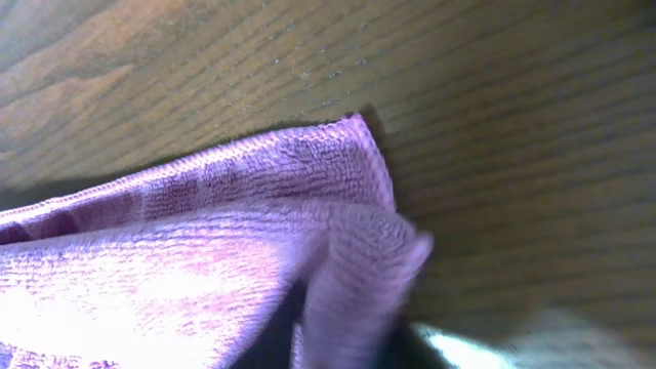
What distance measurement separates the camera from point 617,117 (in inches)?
2.57

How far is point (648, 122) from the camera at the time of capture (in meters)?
0.063

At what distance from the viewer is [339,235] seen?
0.283 feet

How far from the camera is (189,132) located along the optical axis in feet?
0.375

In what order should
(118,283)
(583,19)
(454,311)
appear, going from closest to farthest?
(583,19), (454,311), (118,283)

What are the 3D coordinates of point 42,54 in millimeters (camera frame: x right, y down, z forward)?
(-122, -55, 142)

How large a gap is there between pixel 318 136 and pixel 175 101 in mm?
57

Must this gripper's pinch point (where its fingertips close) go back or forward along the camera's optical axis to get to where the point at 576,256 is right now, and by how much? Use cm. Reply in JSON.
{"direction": "back", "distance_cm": 2.2}

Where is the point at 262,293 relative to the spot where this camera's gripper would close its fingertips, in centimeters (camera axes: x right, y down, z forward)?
(-1.9, -0.1, 0.8)

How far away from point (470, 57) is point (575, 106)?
0.076 feet

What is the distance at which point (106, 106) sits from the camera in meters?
0.130

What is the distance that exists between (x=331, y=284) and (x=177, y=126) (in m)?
0.077

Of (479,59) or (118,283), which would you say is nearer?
(479,59)

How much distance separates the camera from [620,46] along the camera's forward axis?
63 millimetres

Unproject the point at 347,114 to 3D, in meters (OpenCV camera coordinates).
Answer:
(0.006, -0.018, 0.089)

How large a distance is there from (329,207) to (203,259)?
47mm

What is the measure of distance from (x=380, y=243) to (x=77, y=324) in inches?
5.37

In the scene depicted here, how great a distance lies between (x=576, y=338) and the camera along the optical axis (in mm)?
76

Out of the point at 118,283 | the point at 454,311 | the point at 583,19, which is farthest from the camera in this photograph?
the point at 118,283

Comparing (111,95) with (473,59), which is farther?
(111,95)

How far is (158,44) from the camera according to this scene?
113 millimetres

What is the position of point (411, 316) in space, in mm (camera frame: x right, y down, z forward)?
(24, 37, 93)

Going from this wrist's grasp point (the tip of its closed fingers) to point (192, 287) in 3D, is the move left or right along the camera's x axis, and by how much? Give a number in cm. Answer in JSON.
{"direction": "left", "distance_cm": 4.5}

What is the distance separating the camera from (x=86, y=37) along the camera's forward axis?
0.419 ft

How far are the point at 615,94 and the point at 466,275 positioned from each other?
0.050 metres

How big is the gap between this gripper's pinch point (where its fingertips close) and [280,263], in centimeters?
1.7
